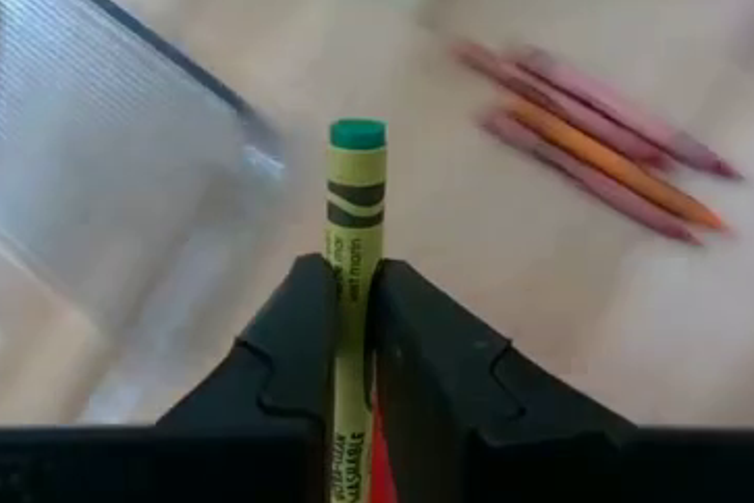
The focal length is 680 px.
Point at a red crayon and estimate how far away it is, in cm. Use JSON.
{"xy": [512, 134], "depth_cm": 26.5}
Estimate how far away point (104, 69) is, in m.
0.320
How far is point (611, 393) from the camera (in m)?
0.257
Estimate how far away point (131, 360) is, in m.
0.314
